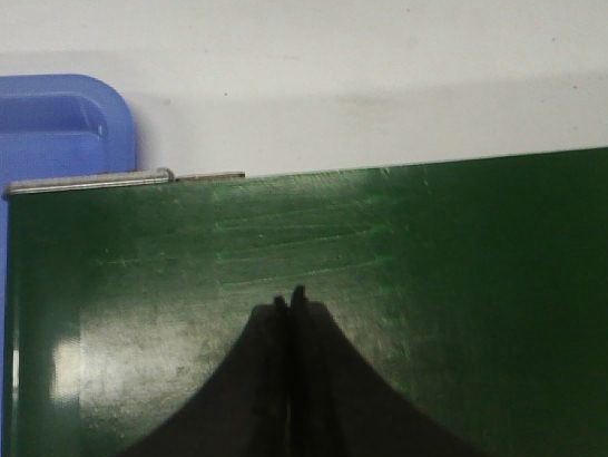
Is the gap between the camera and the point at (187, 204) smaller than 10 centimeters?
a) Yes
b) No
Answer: b)
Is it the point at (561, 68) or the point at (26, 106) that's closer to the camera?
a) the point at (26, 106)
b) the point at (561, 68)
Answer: a)
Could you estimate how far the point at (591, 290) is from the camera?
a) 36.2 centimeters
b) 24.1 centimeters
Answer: b)
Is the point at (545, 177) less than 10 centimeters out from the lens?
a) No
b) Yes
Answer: a)
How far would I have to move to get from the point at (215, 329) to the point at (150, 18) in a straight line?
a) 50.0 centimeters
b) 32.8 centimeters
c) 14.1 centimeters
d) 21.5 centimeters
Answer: d)
